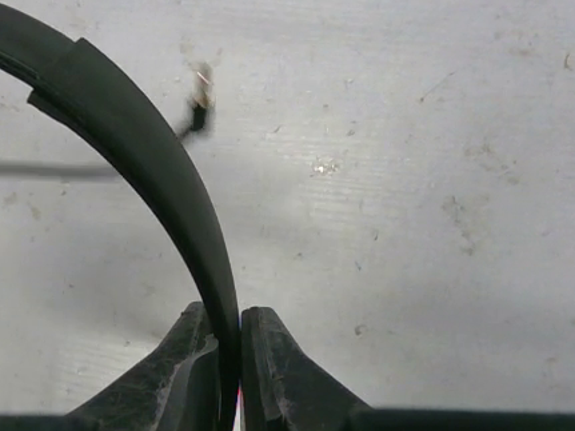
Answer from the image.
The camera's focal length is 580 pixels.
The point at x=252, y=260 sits 29.2 cm from the camera.
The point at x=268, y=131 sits 29.5 cm from the camera.
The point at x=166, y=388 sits 8.5 cm from the camera.
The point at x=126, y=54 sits 30.8 cm from the camera.
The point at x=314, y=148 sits 29.1 cm from the camera.
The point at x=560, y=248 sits 27.3 cm from the camera.
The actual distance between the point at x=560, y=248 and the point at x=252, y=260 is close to 14.3 cm.
